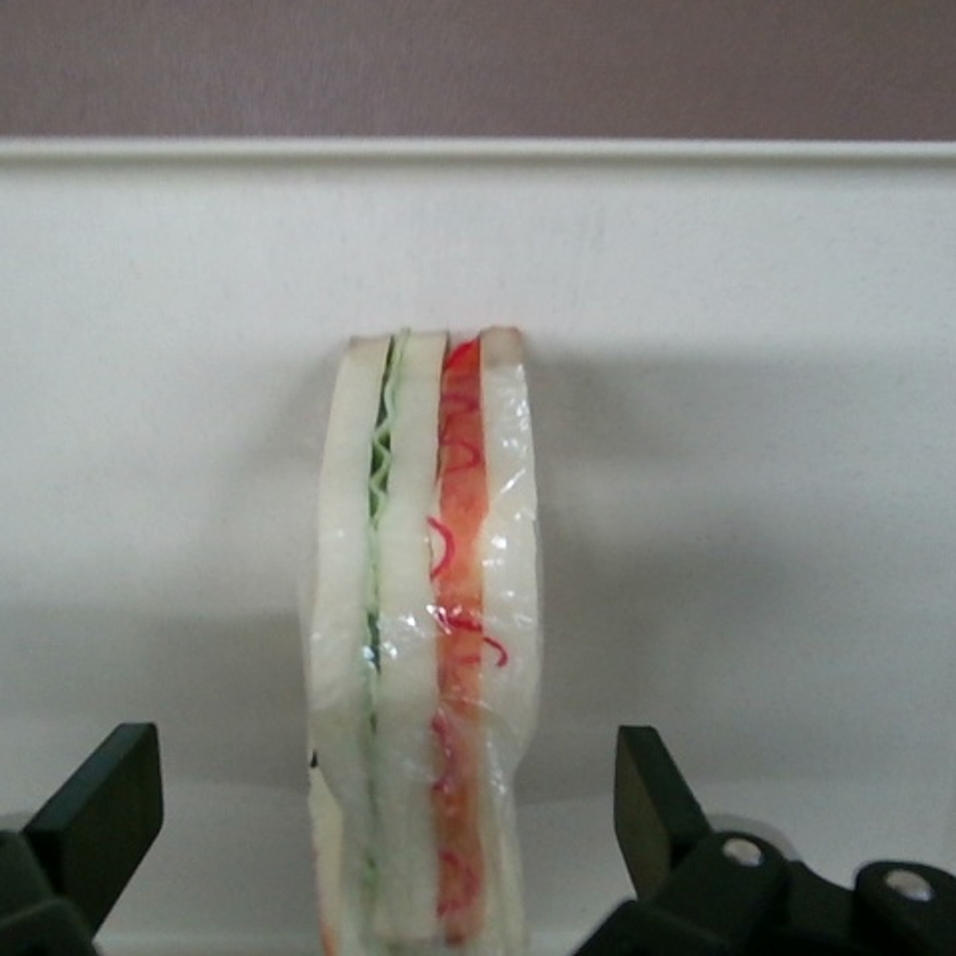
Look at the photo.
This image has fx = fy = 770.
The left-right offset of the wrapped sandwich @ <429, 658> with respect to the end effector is 0.8 cm to the right.
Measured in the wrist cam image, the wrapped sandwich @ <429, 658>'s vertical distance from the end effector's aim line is 2.3 cm up.
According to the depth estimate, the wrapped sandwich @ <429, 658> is 14.6 cm from the camera.
